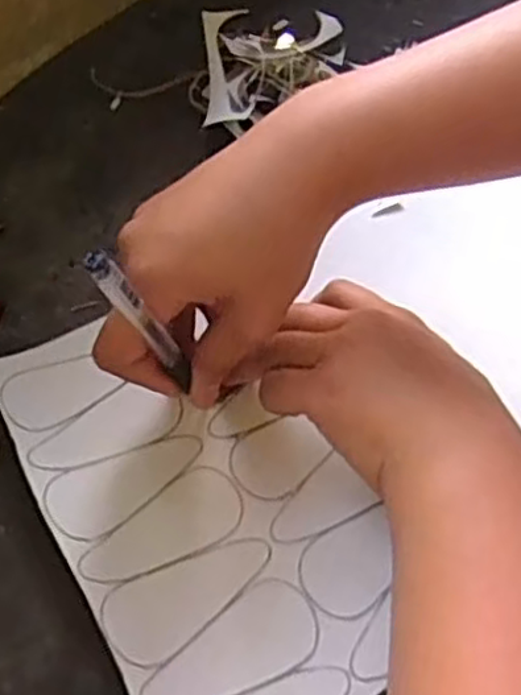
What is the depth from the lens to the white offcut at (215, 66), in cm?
50.4
